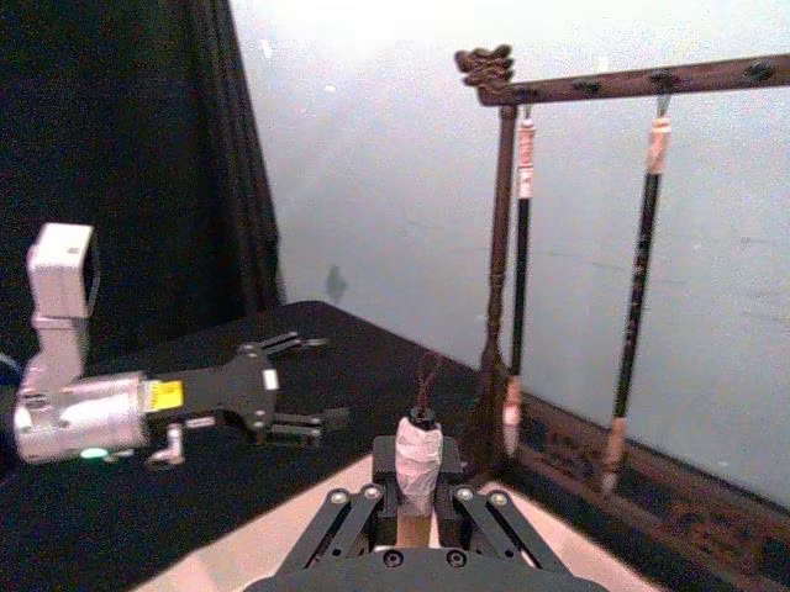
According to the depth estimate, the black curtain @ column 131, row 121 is 81.2 centimeters from the camera.
